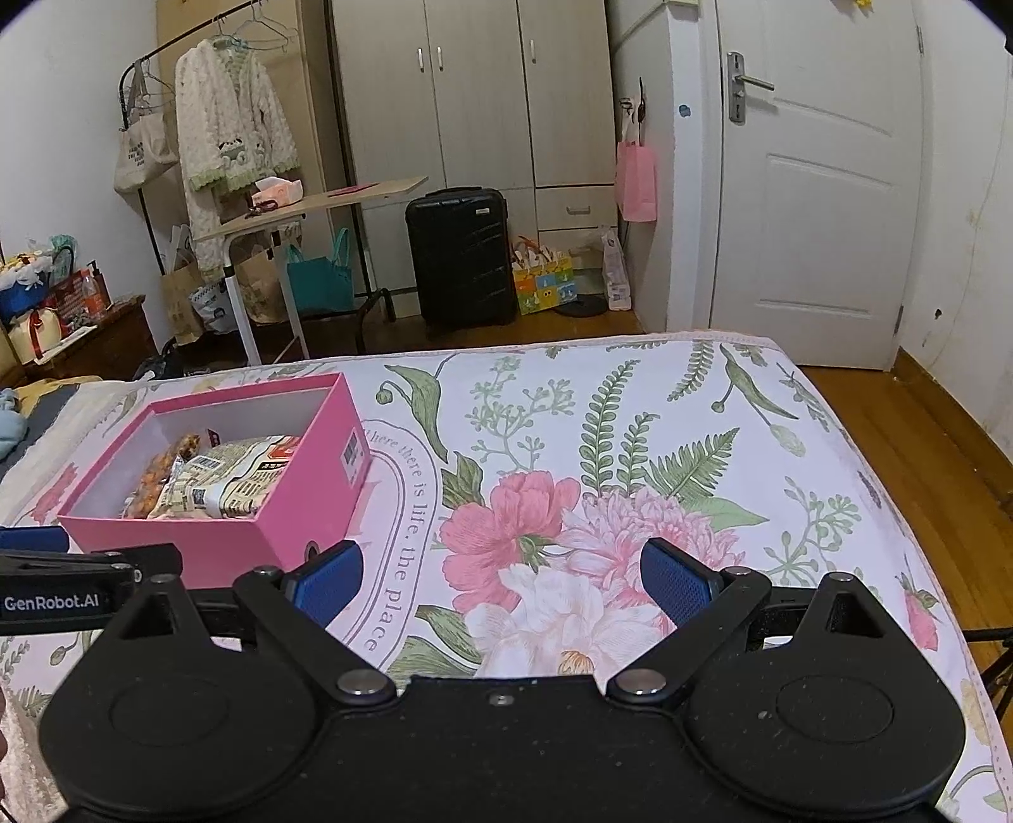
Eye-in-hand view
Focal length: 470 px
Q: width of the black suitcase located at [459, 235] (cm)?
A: Close to 36.3 cm.
